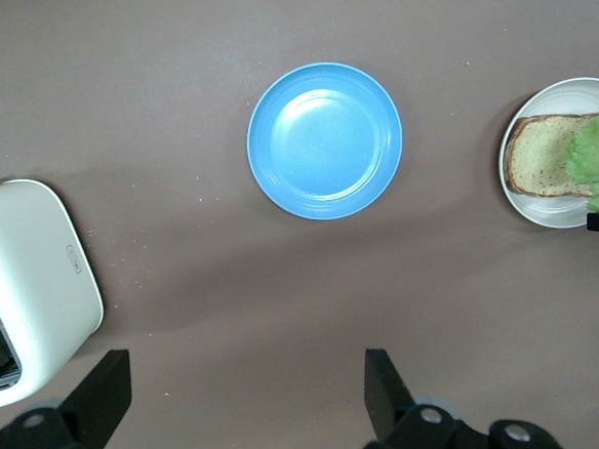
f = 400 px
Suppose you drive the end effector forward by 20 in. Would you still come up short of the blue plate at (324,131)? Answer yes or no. no
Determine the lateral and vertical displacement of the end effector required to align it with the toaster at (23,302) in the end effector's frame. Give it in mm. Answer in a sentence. Move the gripper 244 mm to the left and 55 mm down.
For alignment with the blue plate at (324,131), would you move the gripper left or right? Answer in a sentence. To center on the blue plate at (324,131), the arm must translate right.
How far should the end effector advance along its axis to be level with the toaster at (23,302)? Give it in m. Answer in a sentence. Projected onto the approach axis, the distance from the fingertips to the toaster at (23,302) comes to 0.230 m.
